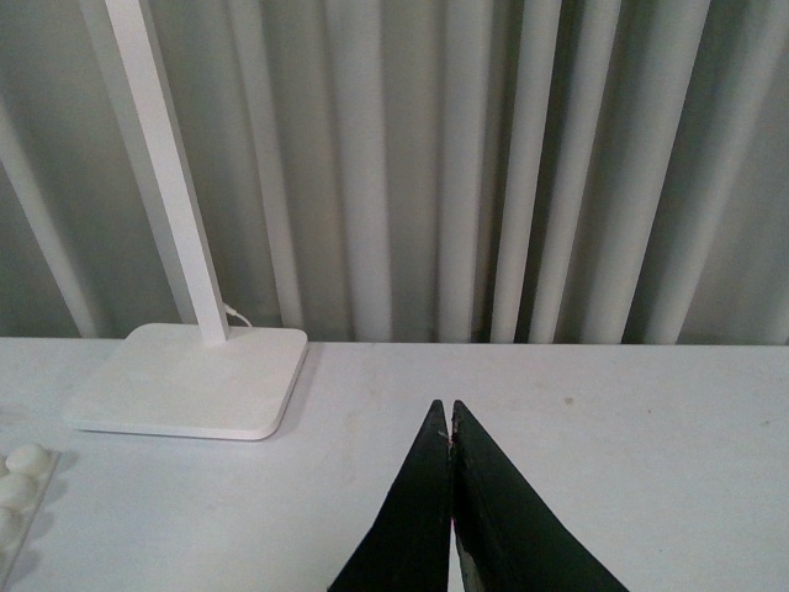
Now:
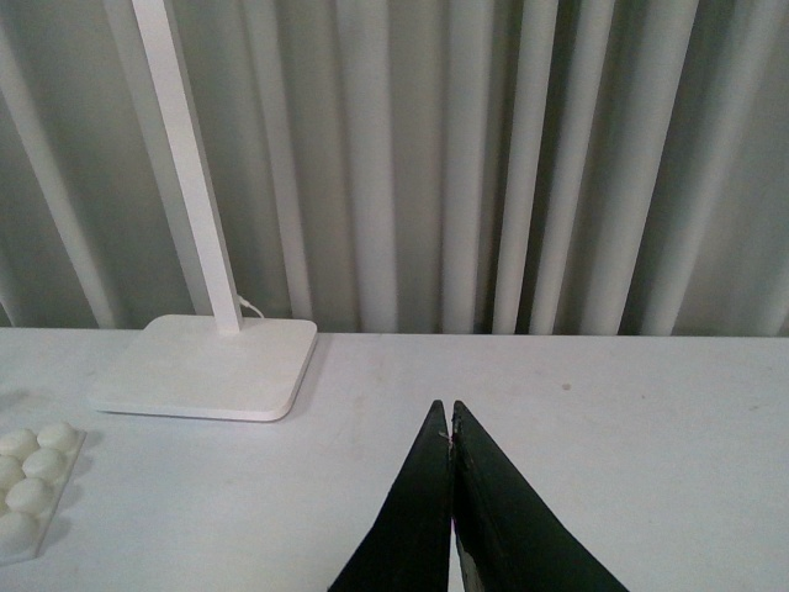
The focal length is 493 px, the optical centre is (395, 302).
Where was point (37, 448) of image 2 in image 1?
[6, 472]
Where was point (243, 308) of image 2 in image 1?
[229, 317]
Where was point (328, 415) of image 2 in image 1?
[318, 432]
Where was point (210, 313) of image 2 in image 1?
[194, 322]
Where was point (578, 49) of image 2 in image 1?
[583, 45]
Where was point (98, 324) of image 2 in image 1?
[79, 333]
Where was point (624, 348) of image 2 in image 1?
[628, 358]
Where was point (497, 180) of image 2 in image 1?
[496, 183]
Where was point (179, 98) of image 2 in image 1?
[156, 96]
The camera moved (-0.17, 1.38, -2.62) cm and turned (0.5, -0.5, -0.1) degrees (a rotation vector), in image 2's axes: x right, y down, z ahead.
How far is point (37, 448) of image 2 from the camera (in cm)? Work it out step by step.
Match in image 1: (6, 472)
Lens distortion: small
Corrected for the turn = (6, 472) rotated by (-0.5, 0.5, 0.1) degrees = (11, 475)
Disparity in y = 475 - 448 = 27 px
Pixels from centre = 475 - 302 = 173 px
Depth = (focal length * move down - pixels from centre * move ahead) / disparity = (493 * 1.38 - 173 * (-2.62)) / 27 = (680.34 - (-453.26)) / 27 = 1133.6 / 27 = 42.0 cm
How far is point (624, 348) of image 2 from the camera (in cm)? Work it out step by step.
Match in image 1: (628, 358)
Lens distortion: small
Corrected for the turn = (628, 358) rotated by (-0.5, 0.5, 0.1) degrees = (633, 363)
Disparity in y = 363 - 348 = 15 px
Pixels from centre = 363 - 302 = 61 px
Depth = (focal length * move down - pixels from centre * move ahead) / disparity = (493 * 1.38 - 61 * (-2.62)) / 15 = (680.34 - (-159.82)) / 15 = 840.16 / 15 = 56.0 cm
